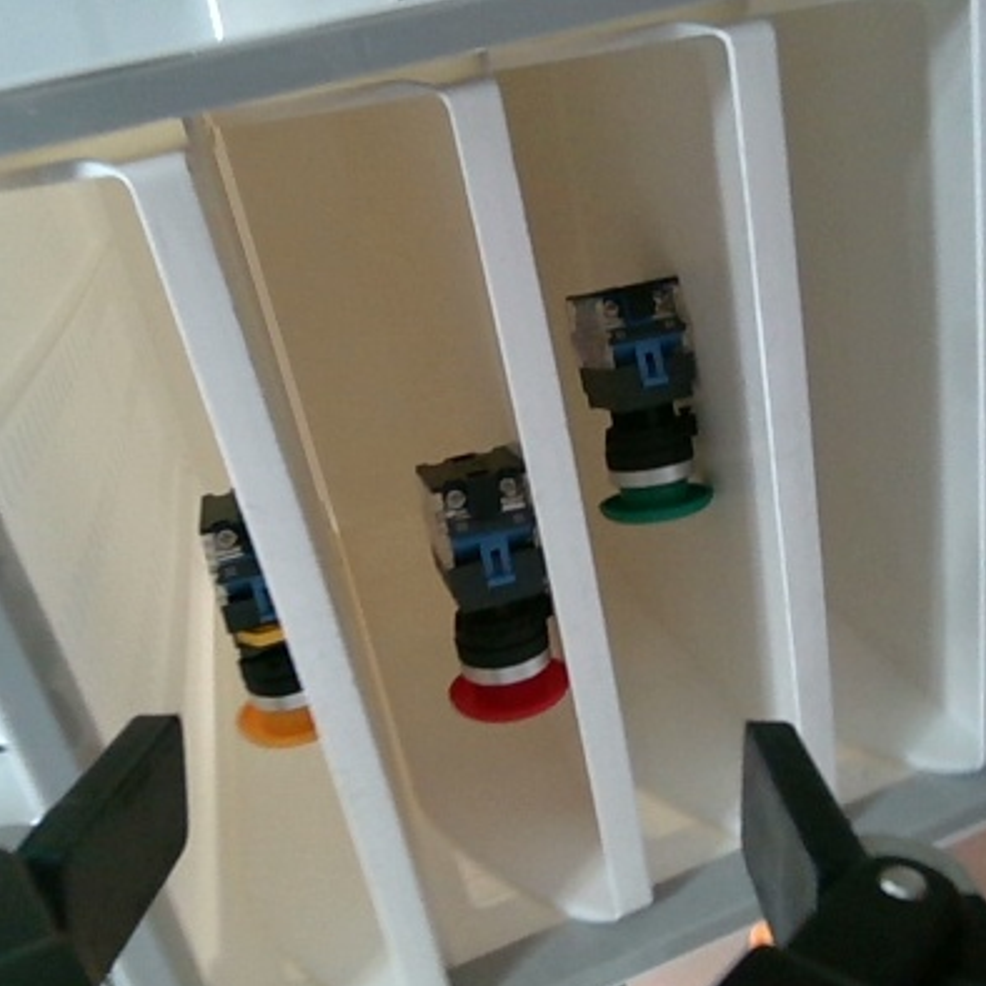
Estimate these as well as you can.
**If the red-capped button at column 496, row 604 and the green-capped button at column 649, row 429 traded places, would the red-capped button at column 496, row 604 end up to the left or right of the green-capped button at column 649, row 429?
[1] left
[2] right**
2

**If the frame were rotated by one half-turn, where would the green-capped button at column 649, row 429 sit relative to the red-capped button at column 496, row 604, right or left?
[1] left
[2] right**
1

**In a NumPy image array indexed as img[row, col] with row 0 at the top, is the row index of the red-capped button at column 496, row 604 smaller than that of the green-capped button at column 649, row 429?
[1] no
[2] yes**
1

